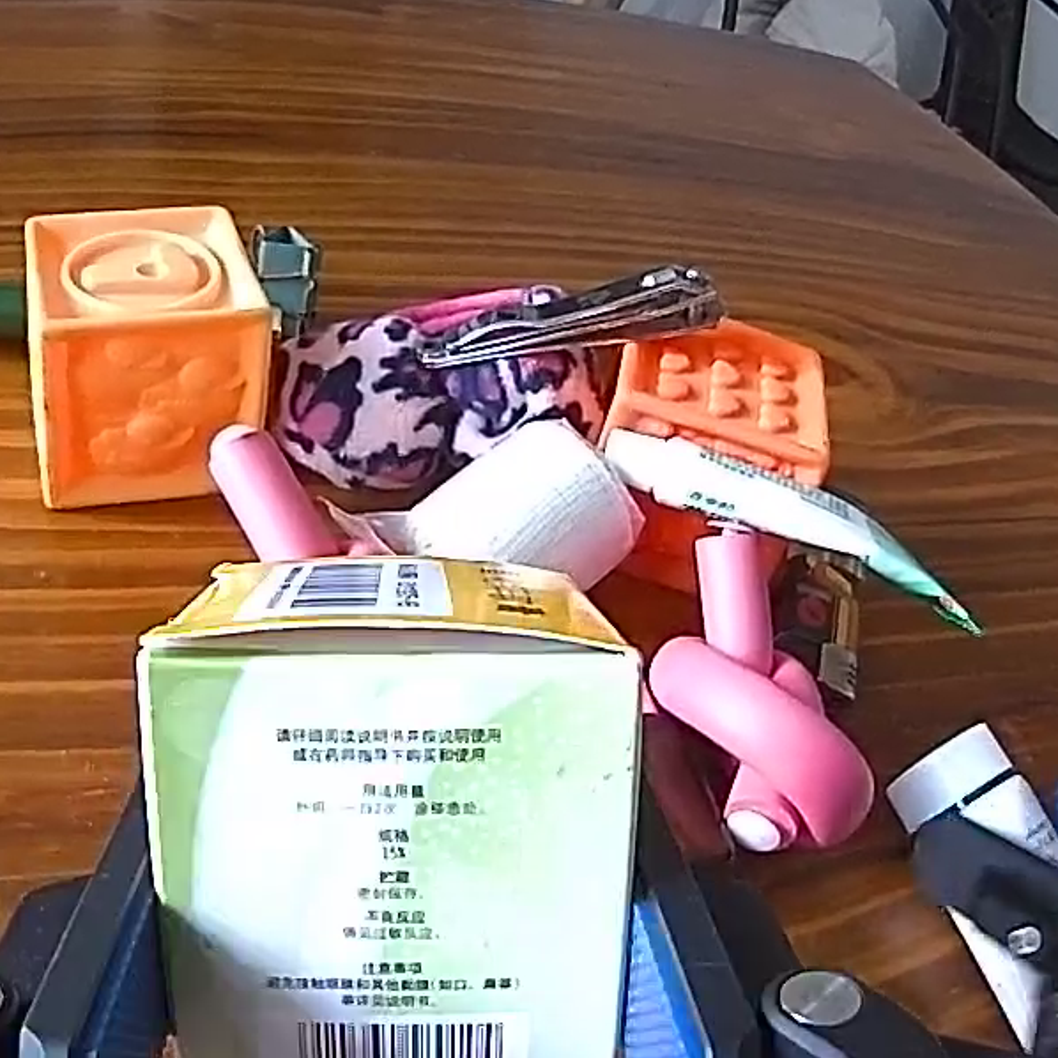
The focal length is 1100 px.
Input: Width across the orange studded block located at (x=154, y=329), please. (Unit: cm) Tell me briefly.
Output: In reality, the orange studded block located at (x=154, y=329) is 5.4 centimeters wide.
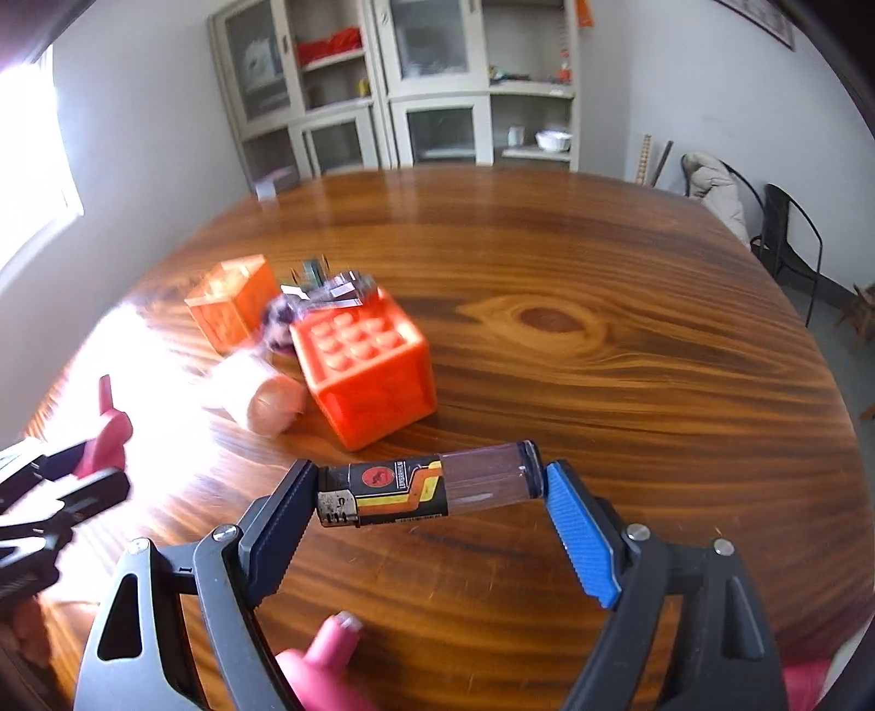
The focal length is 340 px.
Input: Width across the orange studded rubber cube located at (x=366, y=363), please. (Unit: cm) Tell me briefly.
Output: In reality, the orange studded rubber cube located at (x=366, y=363) is 5.3 centimeters wide.
